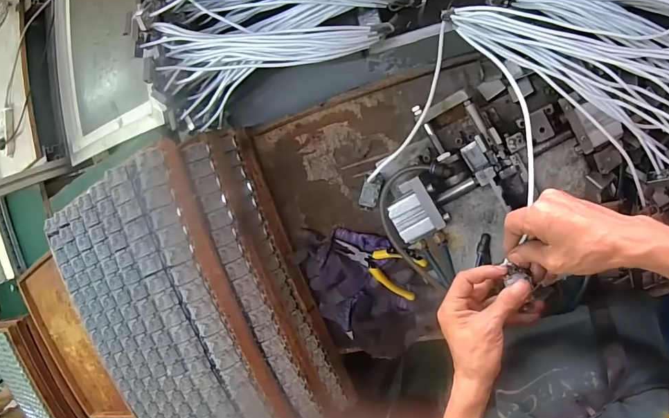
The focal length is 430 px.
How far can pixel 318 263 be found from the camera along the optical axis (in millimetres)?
646

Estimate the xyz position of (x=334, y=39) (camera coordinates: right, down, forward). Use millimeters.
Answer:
(-8, -217, 517)

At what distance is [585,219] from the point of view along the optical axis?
1.017ft

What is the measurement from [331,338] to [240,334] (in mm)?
213

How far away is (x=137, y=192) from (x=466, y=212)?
41.8cm

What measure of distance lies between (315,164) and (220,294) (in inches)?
9.53

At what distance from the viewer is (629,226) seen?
0.967 feet

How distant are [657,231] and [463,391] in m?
0.241

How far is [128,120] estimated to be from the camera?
80.4 centimetres

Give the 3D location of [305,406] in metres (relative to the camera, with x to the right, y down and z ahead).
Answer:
(-0.051, 0.288, 0.582)

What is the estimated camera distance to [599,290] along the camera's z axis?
487 mm

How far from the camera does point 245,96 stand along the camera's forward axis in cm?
67.9

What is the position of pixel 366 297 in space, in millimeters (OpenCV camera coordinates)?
(48, 136, 650)

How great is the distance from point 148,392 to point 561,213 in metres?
0.640

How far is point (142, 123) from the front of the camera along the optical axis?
76.9 centimetres

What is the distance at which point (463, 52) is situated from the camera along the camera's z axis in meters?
0.516

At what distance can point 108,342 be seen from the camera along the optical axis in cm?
60.5
